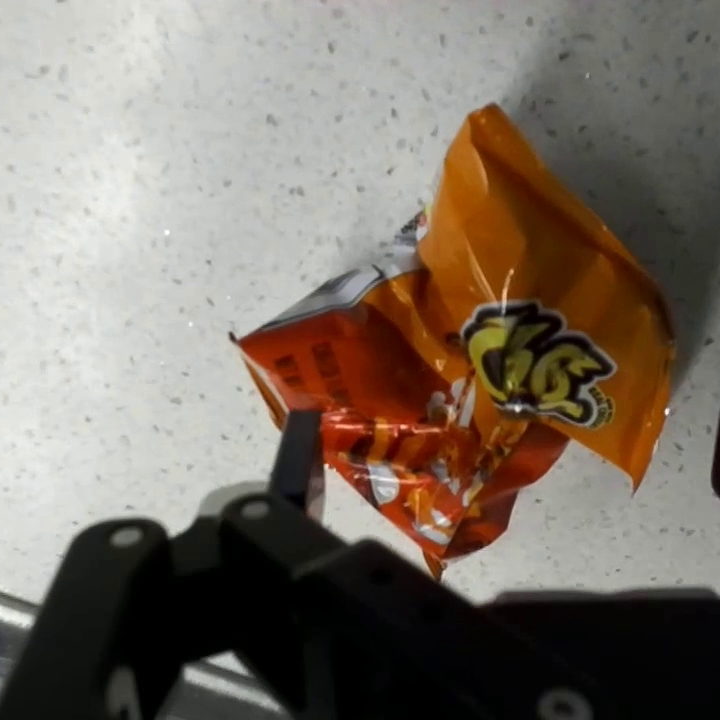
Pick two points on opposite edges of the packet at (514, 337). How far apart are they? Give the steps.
Actual size ~ 9.1 cm
Edges: (357, 489), (617, 239)
Apparent size = sqrt((617 - 357)**2 + (489 - 239)**2) = 361 px
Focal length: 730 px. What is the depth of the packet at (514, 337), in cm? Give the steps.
Distance from the camera = focal length * actual size / apparent size = 730 * 9.1 / 361 = 18.4 cm
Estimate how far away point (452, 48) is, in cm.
19.1
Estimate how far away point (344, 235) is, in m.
0.213
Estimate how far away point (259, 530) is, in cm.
10.6
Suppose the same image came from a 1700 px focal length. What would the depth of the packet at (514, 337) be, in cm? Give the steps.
Distance from the camera = focal length * actual size / apparent size = 1700 * 9.1 / 361 = 42.9 cm
